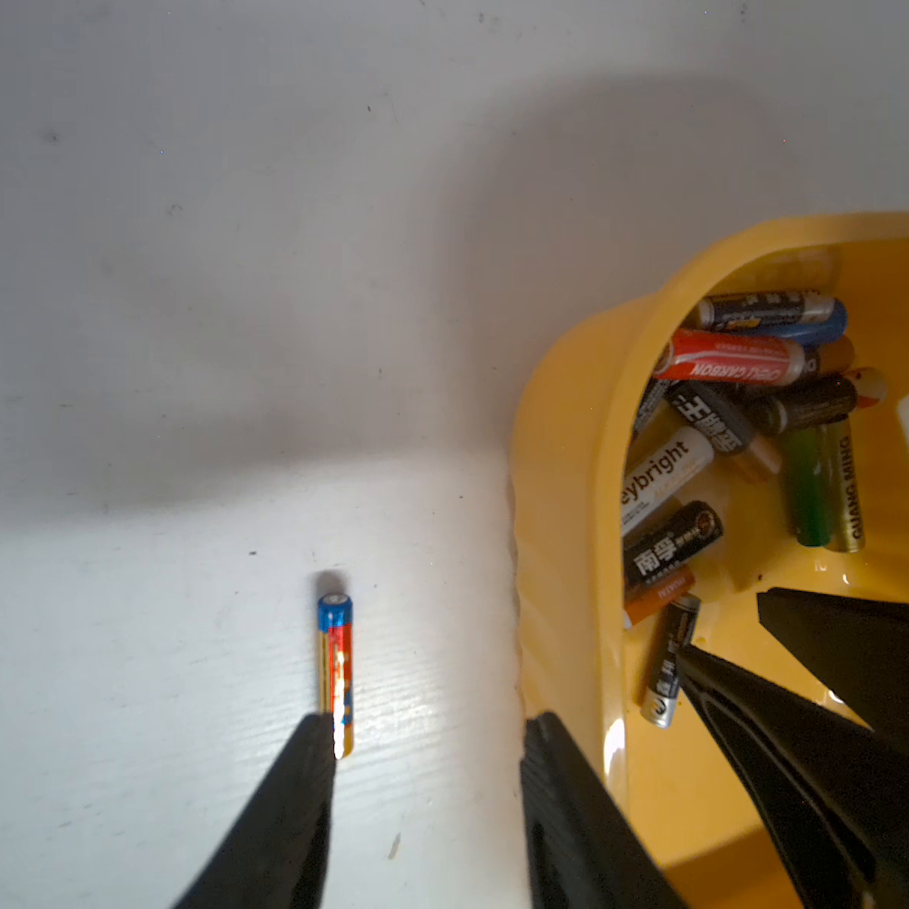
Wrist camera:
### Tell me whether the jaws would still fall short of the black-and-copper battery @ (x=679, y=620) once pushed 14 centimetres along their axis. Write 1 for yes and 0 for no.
0

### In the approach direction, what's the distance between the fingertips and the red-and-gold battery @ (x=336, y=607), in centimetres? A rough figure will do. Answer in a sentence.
Along where the gripper points, the separation between its tips and the red-and-gold battery @ (x=336, y=607) is 4 centimetres.

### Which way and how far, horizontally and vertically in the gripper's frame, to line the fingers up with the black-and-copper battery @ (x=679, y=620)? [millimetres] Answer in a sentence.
In the tool frame, pointing the fingers straight at the black-and-copper battery @ (x=679, y=620) calls for a shift of 84 millimetres to the right and 40 millimetres down.

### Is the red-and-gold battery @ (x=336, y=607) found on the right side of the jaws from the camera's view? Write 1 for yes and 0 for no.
0

